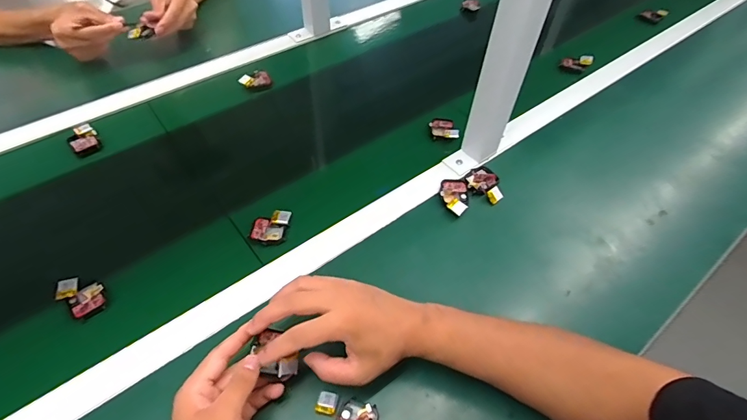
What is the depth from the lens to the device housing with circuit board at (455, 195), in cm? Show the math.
Edge pixels: (456, 179), (456, 216)
Actual size across the view ≈ 5.1 cm
Apparent size = 216 - 179 = 37 px
Focal length ≈ 410 px
Depth = focal length × actual size / apparent size = 410 × 5.1 / 37 = 56.5 cm
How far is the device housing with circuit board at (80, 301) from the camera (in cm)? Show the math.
Edge pixels: (54, 298), (106, 298)
Actual size across the view ≈ 5.8 cm
Apparent size = 106 - 54 = 52 px
Depth = focal length × actual size / apparent size = 410 × 5.8 / 52 = 45.7 cm
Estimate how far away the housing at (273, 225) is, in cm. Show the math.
Edge pixels: (249, 238), (292, 212)
Actual size across the view ≈ 6.5 cm
Apparent size = √((292 - 249)² + (238 - 212)²) = 50 px
Depth = focal length × actual size / apparent size = 410 × 6.5 / 50 = 53.3 cm
